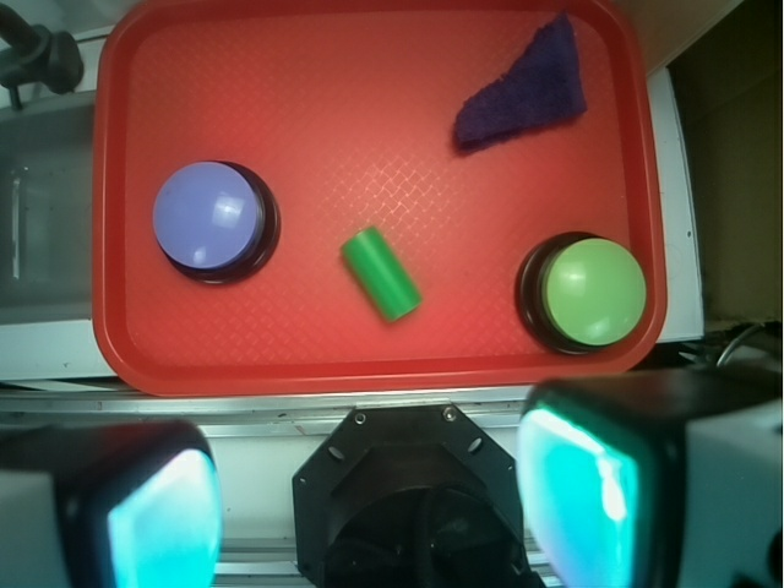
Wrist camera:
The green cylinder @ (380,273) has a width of 3.2 cm.
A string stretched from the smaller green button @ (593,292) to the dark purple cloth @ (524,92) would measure 14.9 cm.
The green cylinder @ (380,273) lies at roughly 27.3 cm from the camera.
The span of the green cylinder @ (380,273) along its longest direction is 6.5 cm.
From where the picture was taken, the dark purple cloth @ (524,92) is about 28.0 cm away.
